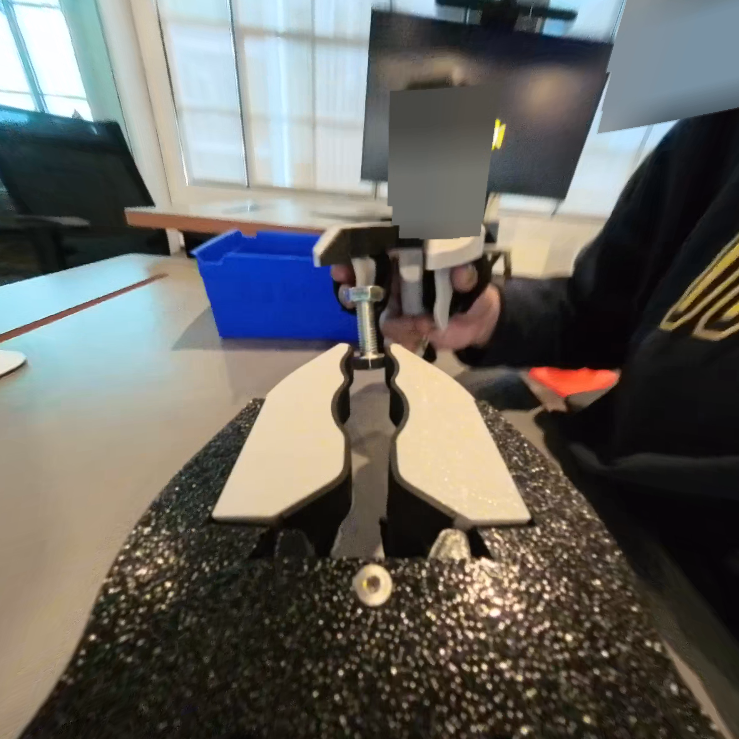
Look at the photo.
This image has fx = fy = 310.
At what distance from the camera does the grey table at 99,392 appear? 28 centimetres.
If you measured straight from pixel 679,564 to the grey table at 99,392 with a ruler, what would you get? 44 centimetres.
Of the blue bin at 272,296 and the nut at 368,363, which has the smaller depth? The nut.
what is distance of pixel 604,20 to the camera 291 centimetres.
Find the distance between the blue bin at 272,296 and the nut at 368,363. 28 centimetres.
